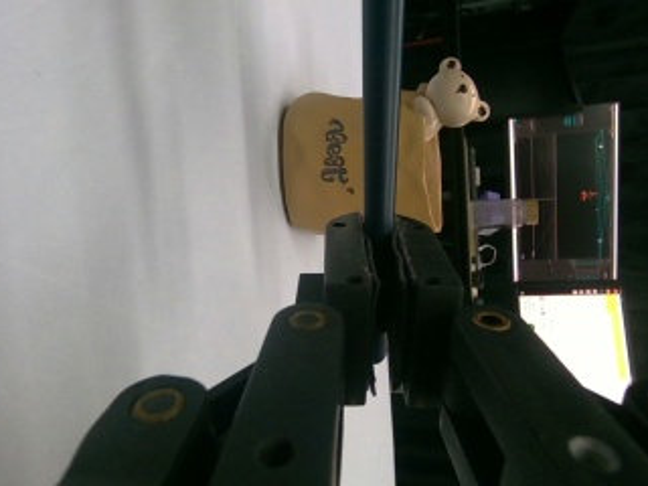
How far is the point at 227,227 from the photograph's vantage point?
0.613 feet

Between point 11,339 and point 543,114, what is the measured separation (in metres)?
1.655

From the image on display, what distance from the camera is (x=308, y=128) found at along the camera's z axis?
0.741 ft

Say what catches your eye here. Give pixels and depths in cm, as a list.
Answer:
- tan cup (347, 171): 21.8 cm
- dark teal handle (381, 104): 8.1 cm

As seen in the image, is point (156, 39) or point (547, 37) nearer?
point (156, 39)

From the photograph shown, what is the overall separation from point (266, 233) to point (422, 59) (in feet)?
5.921

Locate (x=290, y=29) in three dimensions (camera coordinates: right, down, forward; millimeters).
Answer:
(-19, -126, 260)

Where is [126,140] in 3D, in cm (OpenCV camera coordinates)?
(-6.1, -3.2, 13.7)

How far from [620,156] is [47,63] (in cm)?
167.9

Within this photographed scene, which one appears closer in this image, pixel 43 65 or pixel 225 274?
pixel 43 65

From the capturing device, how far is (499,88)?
1.578 m

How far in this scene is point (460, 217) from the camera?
3.697ft

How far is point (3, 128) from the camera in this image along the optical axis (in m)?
0.102

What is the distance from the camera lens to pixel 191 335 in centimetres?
16.1

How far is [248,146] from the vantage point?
0.675ft

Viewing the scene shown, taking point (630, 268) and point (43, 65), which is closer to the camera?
point (43, 65)

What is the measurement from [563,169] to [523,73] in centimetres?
40.7

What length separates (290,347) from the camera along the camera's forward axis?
6.6 centimetres
